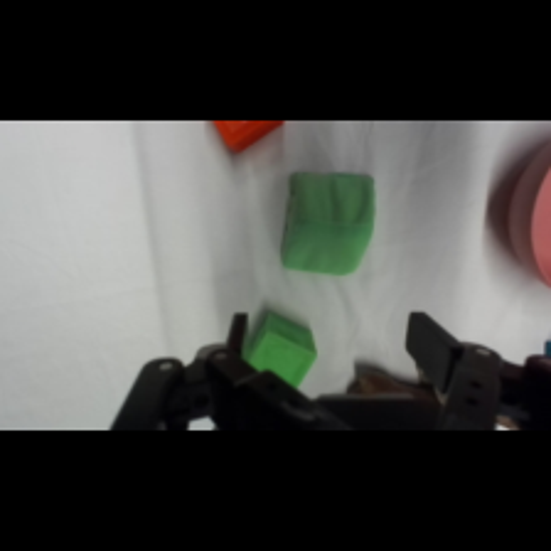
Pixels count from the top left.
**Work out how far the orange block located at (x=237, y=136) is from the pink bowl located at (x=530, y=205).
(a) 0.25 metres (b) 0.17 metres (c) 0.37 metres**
a

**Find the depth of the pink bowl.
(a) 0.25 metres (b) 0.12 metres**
a

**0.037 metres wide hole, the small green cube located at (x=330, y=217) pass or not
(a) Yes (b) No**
b

